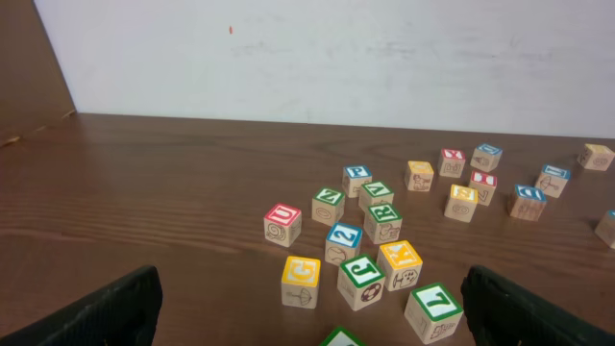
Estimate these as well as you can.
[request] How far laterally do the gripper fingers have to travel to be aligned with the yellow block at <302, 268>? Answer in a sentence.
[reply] The off-center distance of the yellow block at <302, 268> from the gripper centerline is 0.6 cm to the left.
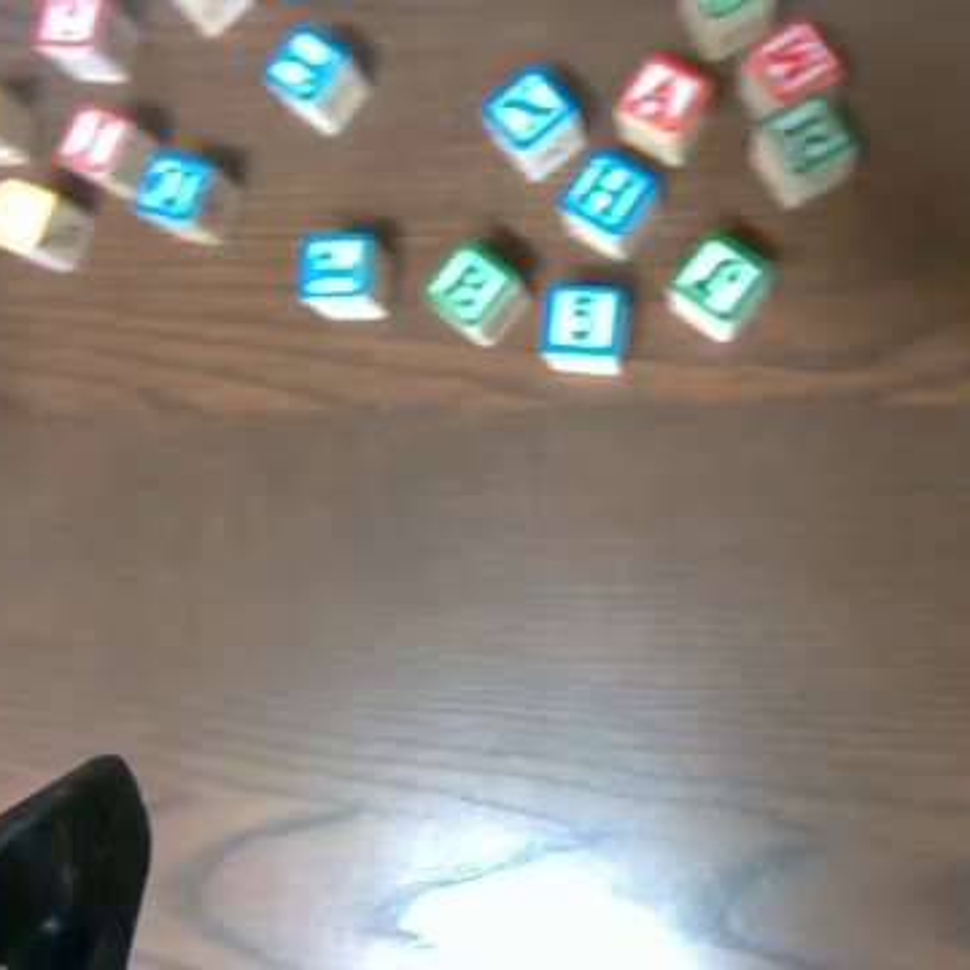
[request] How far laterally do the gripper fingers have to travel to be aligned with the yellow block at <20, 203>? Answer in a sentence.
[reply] The off-center distance of the yellow block at <20, 203> from the gripper centerline is 26.1 cm to the left.
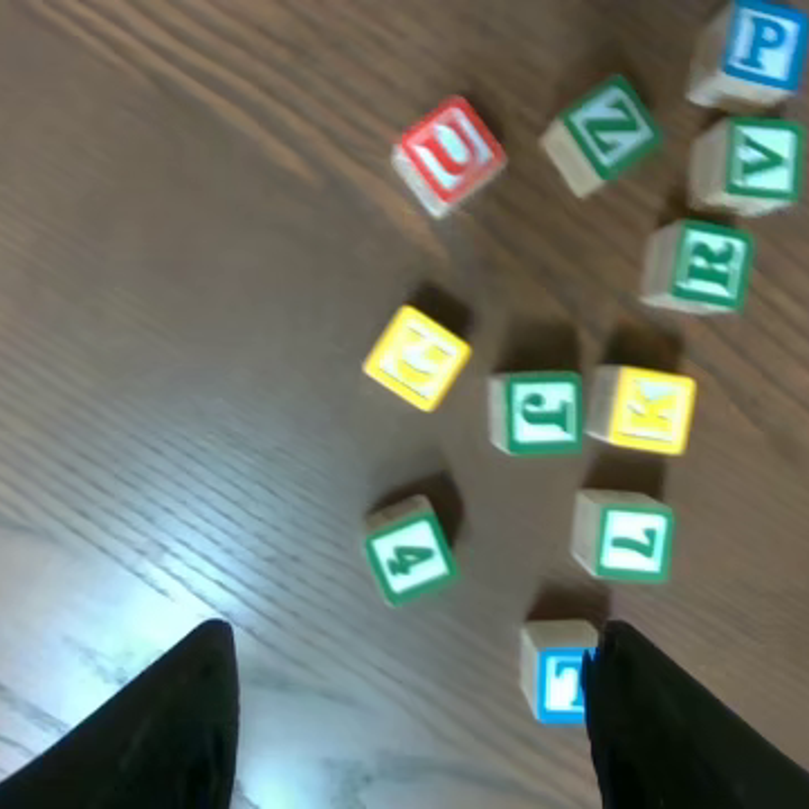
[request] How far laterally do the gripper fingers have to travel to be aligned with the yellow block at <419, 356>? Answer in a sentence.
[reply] The off-center distance of the yellow block at <419, 356> from the gripper centerline is 0.5 cm to the right.
